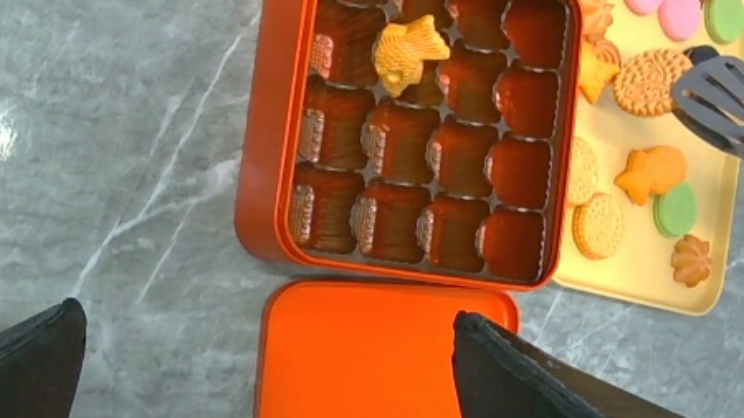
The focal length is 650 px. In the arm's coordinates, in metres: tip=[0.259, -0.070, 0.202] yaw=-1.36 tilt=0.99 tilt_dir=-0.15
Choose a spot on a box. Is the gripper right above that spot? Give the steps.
Box: at (273, 161)
Where the gripper would land: (97, 285)
Offset right in the picture ≈ 0.073 m
Offset up in the picture ≈ 0.061 m
Picture right, in the arm's axes = (cos(yaw), sin(yaw)) = (cos(-1.36), sin(-1.36)) = (0.209, -0.978)
Picture up, in the arm's axes = (-sin(yaw), cos(yaw)) = (0.978, 0.209)
Move = offset right × picture right + offset up × picture up = 0.073 × (0.209, -0.978) + 0.061 × (0.978, 0.209) = (0.075, -0.059) m
Goal = tip + move = (0.259, -0.070) + (0.075, -0.059) = (0.334, -0.129) m
Length of the move = √(0.075² + (-0.059)²) = 0.095 m
Lined up (within 0.02 m)? 0.095 ≥ 0.02, so no
